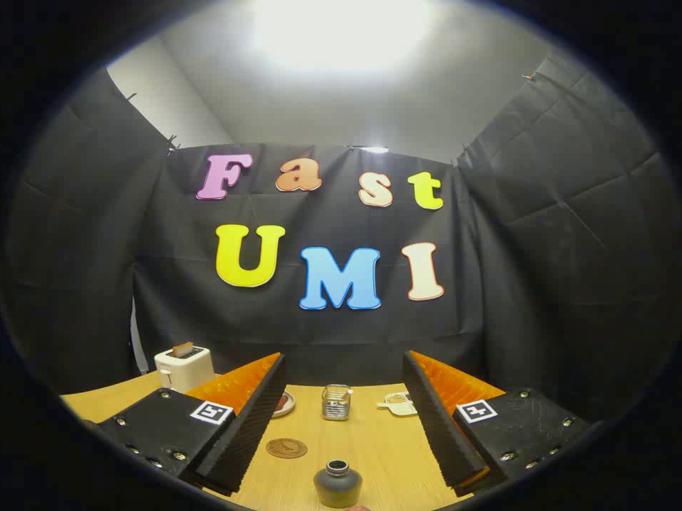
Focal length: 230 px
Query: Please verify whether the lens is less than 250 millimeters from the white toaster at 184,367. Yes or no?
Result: no
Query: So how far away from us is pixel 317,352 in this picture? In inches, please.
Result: ~33.6 inches
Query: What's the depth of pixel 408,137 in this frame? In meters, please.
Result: ~2.132 meters
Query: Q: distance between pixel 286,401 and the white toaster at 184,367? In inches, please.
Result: ~12.9 inches
